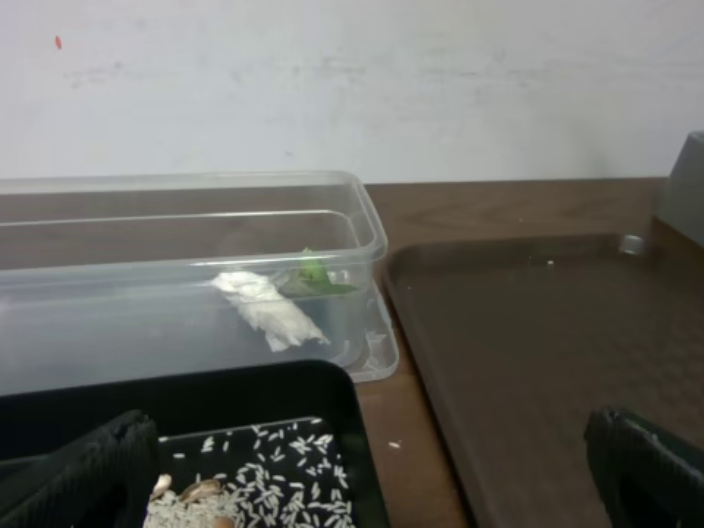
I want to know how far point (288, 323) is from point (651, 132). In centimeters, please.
60.4
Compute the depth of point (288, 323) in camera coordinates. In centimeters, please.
31.0
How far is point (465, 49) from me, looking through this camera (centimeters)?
55.0
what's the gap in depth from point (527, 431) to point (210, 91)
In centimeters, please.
24.5
